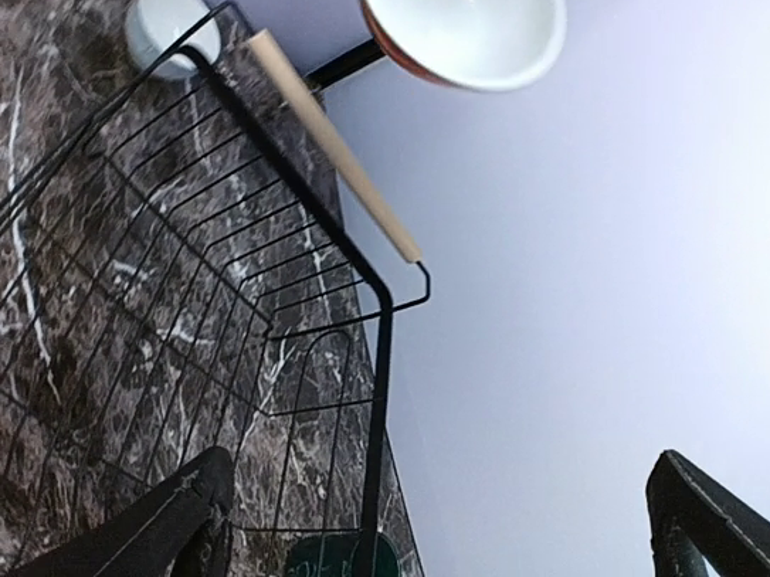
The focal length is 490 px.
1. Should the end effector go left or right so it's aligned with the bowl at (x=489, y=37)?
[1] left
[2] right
[2] right
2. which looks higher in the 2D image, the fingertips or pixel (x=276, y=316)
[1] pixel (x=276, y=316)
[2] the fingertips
[1] pixel (x=276, y=316)
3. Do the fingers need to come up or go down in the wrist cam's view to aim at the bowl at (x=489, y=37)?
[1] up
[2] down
[1] up
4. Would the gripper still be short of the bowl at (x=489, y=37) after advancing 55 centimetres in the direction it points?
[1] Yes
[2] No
[2] No
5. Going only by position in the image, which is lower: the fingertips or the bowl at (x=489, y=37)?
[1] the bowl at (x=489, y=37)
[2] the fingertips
[2] the fingertips
